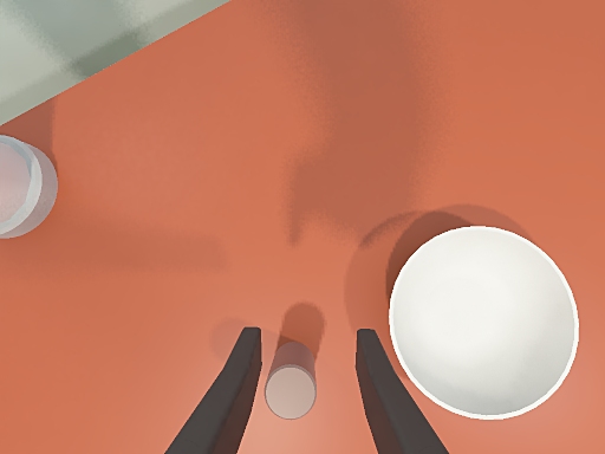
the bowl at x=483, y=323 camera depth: 10.4 inches
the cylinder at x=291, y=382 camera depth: 8.1 inches
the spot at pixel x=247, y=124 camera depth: 11.4 inches
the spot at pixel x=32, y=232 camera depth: 11.0 inches
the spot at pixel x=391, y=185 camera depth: 11.1 inches
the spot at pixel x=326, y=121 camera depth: 11.3 inches
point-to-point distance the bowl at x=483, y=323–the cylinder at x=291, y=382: 6.8 inches
